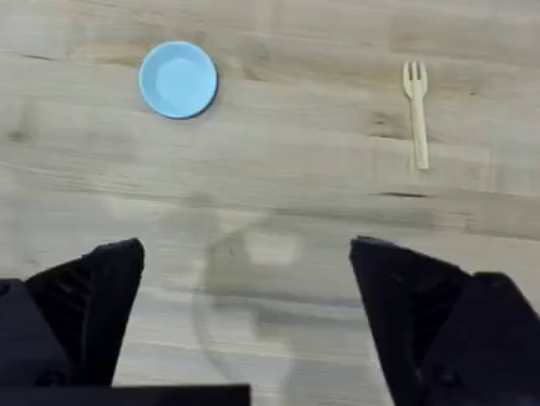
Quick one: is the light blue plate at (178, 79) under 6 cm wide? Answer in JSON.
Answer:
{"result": false}
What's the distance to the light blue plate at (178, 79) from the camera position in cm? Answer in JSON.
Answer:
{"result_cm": 47.0}
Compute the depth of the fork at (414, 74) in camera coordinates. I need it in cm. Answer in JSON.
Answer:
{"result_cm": 48.1}
